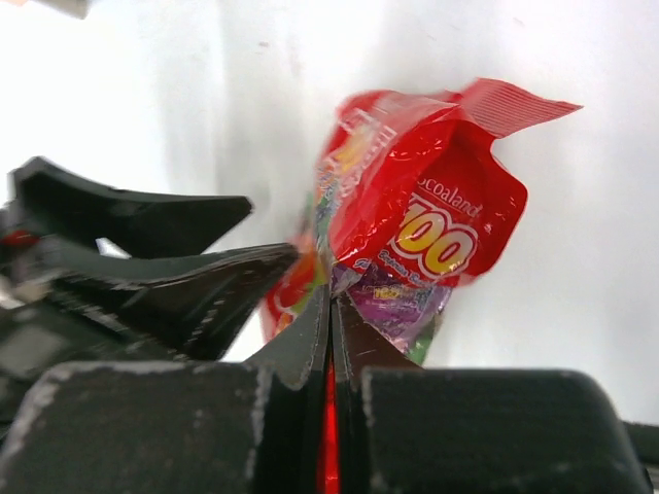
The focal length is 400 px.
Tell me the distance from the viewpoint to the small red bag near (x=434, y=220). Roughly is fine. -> 16 cm
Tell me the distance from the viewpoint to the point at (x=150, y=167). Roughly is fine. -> 37 cm
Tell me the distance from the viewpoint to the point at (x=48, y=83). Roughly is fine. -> 44 cm
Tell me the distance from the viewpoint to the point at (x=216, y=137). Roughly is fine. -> 33 cm
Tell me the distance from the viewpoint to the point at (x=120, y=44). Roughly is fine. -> 38 cm
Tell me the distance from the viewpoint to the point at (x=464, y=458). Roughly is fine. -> 3 cm
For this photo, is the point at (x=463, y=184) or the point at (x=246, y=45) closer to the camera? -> the point at (x=463, y=184)
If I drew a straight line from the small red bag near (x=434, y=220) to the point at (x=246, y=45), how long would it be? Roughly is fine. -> 23 cm
